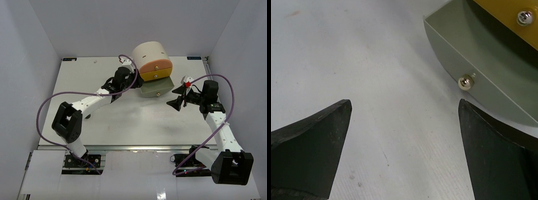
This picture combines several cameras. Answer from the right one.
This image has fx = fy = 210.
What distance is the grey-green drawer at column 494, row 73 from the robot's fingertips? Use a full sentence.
From the end effector fingertips to the grey-green drawer at column 494, row 73 it is 26.5 cm.
